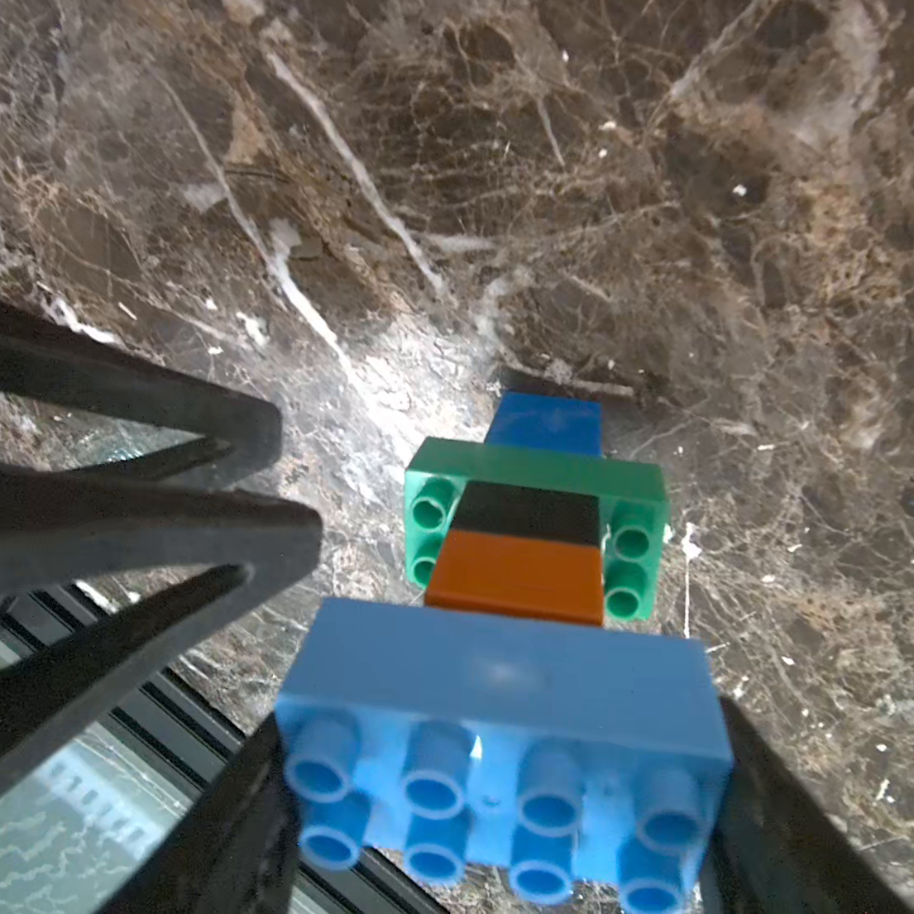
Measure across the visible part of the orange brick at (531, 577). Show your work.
True span ~ 3.1 cm
Edges: (435, 567), (601, 586)
Apparent span = sqrt((601 - 435)**2 + (586 - 567)**2) = 167 px
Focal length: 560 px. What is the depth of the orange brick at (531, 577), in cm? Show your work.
Distance from the camera = focal length * true span / apparent span = 560 * 3.1 / 167 = 10.4 cm
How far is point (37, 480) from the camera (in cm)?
8.5
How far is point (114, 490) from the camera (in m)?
0.09
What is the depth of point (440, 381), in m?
0.19
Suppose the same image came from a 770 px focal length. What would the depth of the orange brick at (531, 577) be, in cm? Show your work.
Distance from the camera = focal length * true span / apparent span = 770 * 3.1 / 167 = 14.3 cm
